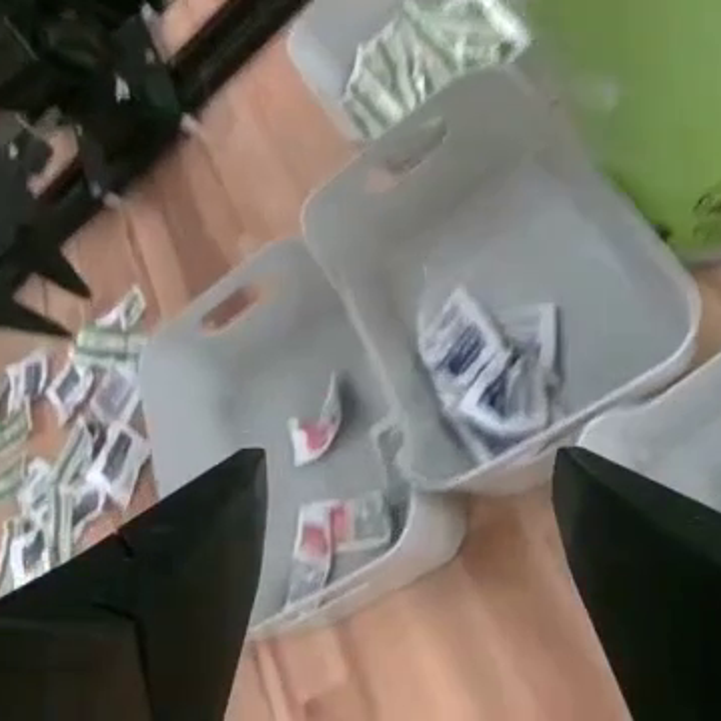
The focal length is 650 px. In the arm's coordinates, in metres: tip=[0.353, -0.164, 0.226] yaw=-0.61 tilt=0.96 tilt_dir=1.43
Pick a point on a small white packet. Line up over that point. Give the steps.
Small white packet: at (313, 433)
Going straight down, the gripper lands at: (667, 596)
Error right in the picture ~ -0.184 m
Error up in the picture ~ 0.106 m
Picture right, in the arm's axes = (cos(yaw), sin(yaw)) = (cos(-0.61), sin(-0.61)) = (0.820, -0.573)
Picture up, in the arm's axes = (-sin(yaw), cos(yaw)) = (0.573, 0.820)
Move = error right * picture right + error up * picture up = -0.184 * (0.820, -0.573) + 0.106 * (0.573, 0.820) = (-0.090, 0.192) m
Target = tip + move = (0.353, -0.164) + (-0.090, 0.192) = (0.263, 0.028) m
Length of the move = sqrt((-0.090)**2 + 0.192**2) = 0.212 m
Already lined up (within 0.02 m)? 0.212 >= 0.02, so no
